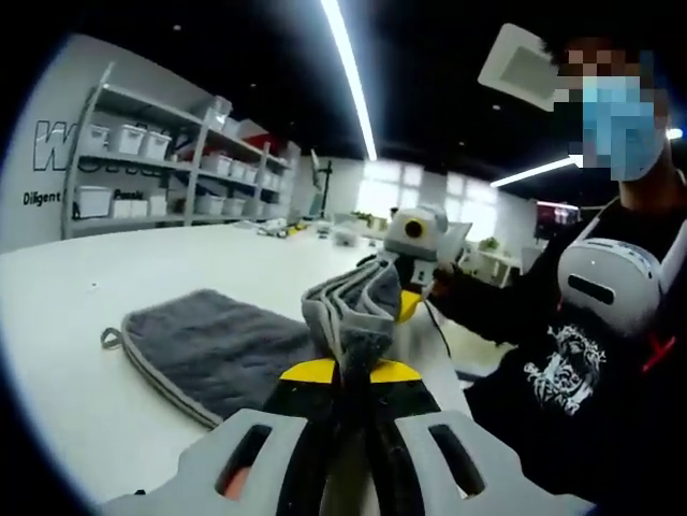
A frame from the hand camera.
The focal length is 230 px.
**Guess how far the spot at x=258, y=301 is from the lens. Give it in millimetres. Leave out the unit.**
363

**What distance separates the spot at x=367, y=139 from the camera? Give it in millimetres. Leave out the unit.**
4107

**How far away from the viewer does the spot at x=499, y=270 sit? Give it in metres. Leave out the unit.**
4.460

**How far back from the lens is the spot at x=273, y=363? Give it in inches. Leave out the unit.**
7.5

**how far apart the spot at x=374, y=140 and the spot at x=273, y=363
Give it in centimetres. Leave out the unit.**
518.9

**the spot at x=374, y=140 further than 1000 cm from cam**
Nope

